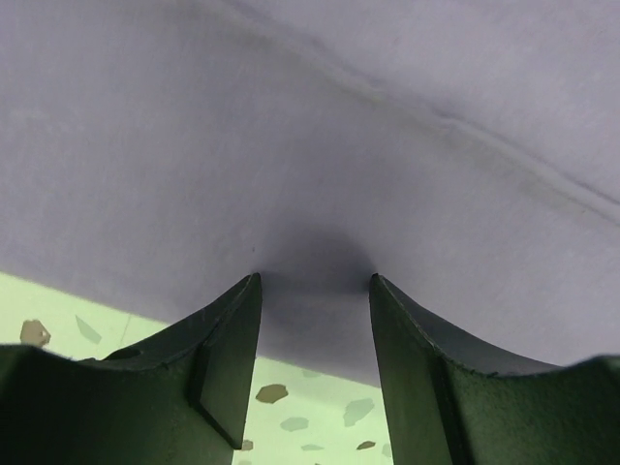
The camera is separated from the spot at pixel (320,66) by 12.0cm.
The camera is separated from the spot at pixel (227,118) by 12.6cm.
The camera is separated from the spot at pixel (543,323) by 17.1cm.
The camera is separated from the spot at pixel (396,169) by 13.6cm.
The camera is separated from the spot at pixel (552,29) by 11.8cm.
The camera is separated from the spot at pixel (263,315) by 16.3cm.
